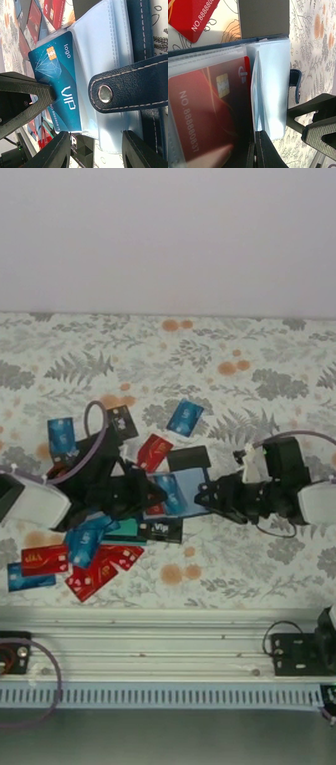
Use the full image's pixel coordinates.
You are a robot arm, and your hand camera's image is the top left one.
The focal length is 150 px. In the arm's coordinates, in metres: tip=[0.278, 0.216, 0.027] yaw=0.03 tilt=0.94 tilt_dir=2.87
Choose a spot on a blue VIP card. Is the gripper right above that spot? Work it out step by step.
Blue VIP card: at (57, 82)
Going straight down, the gripper lands at: (109, 134)
Offset right in the picture ~ -0.058 m
Offset up in the picture ~ 0.028 m
Picture right, in the arm's axes = (cos(yaw), sin(yaw)) = (cos(0.03), sin(0.03)) = (1.000, 0.030)
Picture up, in the arm's axes = (-sin(yaw), cos(yaw)) = (-0.030, 1.000)
Move = offset right * picture right + offset up * picture up = -0.058 * (1.000, 0.030) + 0.028 * (-0.030, 1.000) = (-0.059, 0.026) m
New position = tip + move = (0.278, 0.216) + (-0.059, 0.026) = (0.219, 0.242) m
Distance to move = sqrt((-0.059)**2 + 0.026**2) = 0.064 m
Lined up (within 0.02 m)? 0.064 >= 0.02, so no
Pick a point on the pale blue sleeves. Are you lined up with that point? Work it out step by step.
Pale blue sleeves: at (104, 60)
Going straight down, the gripper lands at: (109, 134)
Offset right in the picture ~ -0.006 m
Offset up in the picture ~ 0.048 m
Picture right, in the arm's axes = (cos(yaw), sin(yaw)) = (cos(0.03), sin(0.03)) = (1.000, 0.030)
Picture up, in the arm's axes = (-sin(yaw), cos(yaw)) = (-0.030, 1.000)
Move = offset right * picture right + offset up * picture up = -0.006 * (1.000, 0.030) + 0.048 * (-0.030, 1.000) = (-0.007, 0.048) m
New position = tip + move = (0.278, 0.216) + (-0.007, 0.048) = (0.271, 0.264) m
Distance to move = sqrt((-0.007)**2 + 0.048**2) = 0.049 m
Lined up (within 0.02 m)? 0.049 >= 0.02, so no
